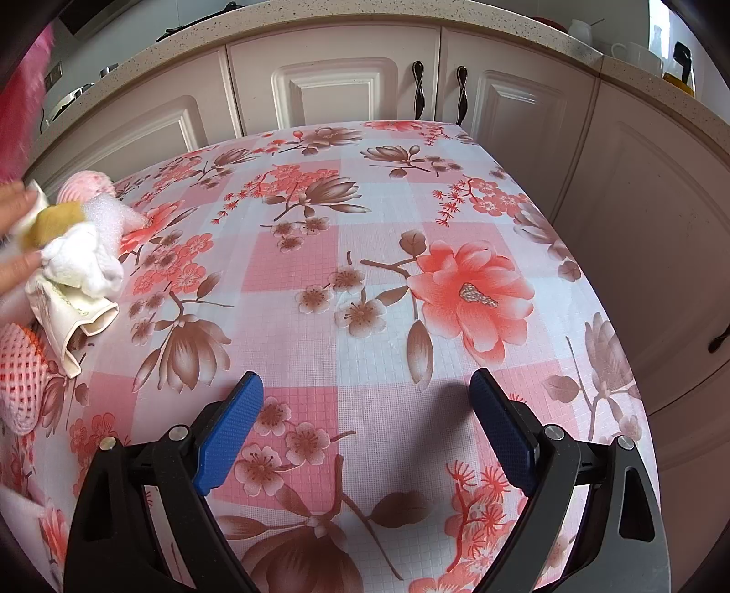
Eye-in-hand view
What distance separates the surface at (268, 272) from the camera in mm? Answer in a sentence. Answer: The camera is separated from the surface at (268, 272) by 161 mm.
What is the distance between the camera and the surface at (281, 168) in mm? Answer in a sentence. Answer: By my estimate, the surface at (281, 168) is 248 mm from the camera.
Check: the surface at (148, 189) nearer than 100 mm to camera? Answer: No.
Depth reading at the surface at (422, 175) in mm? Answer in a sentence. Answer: The distance between the lens and the surface at (422, 175) is 231 mm.
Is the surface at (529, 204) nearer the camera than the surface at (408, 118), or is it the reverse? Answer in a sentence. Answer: Between the surface at (529, 204) and the surface at (408, 118), the one more in the foreground is the surface at (529, 204).
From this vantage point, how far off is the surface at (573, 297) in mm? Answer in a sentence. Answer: The surface at (573, 297) has a depth from the camera of 148 mm.
